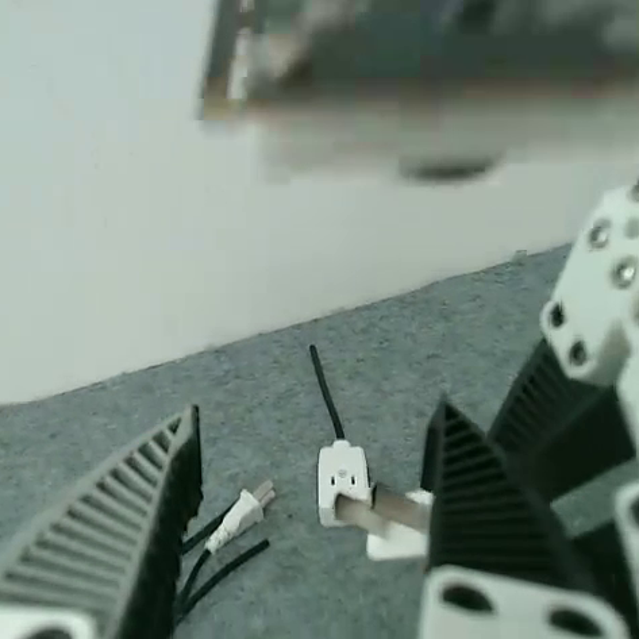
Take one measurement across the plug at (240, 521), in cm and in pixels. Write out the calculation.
Actual size ≈ 4.5 cm
Edge pixels: (223, 545), (269, 481)
Apparent size = √((269 - 223)² + (545 - 481)²) = 79 px
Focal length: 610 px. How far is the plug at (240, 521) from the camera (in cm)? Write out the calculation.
Depth = focal length × actual size / apparent size = 610 × 4.5 / 79 = 34.7 cm
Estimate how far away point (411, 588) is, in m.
0.323
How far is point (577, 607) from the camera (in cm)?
7.2
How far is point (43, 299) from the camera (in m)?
0.469
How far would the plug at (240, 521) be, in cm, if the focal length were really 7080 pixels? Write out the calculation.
Depth = focal length × actual size / apparent size = 7080 × 4.5 / 79 = 403.3 cm
